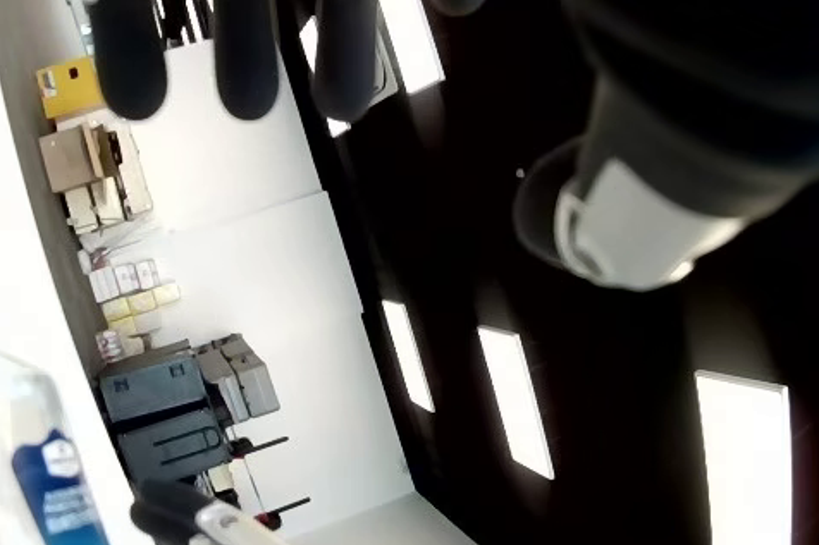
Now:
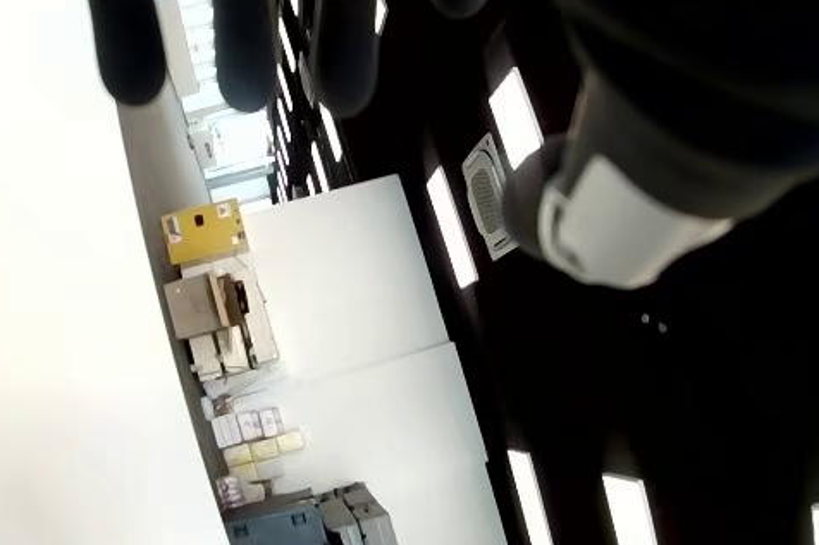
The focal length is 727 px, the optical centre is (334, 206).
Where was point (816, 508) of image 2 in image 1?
[699, 375]
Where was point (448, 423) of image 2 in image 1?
[322, 273]
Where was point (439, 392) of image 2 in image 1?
[313, 242]
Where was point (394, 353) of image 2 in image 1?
[267, 201]
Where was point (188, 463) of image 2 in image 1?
[32, 259]
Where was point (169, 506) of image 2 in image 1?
[5, 288]
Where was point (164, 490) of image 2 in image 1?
[0, 271]
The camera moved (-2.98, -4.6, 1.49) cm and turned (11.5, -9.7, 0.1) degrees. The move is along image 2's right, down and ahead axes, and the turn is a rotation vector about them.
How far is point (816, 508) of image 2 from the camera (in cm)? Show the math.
In image 1: (699, 375)
Lens distortion: too large to triangulate
Estimated depth ≈ 212.3 cm
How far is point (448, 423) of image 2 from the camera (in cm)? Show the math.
In image 1: (322, 273)
Lens distortion: too large to triangulate
Estimated depth ≈ 532.3 cm
